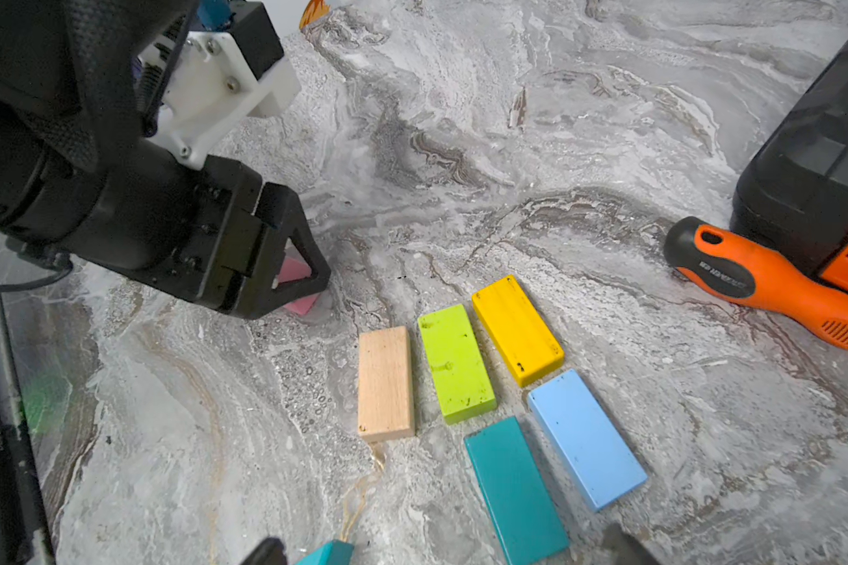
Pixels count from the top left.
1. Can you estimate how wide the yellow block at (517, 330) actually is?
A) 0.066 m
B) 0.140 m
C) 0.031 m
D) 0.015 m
C
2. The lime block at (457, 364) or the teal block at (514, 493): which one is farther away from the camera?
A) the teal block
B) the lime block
B
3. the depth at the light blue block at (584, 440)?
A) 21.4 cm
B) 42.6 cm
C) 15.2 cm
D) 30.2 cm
A
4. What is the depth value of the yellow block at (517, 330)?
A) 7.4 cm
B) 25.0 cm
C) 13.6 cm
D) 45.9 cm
B
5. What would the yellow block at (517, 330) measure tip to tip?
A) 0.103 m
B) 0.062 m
B
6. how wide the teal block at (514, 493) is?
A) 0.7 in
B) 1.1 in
B
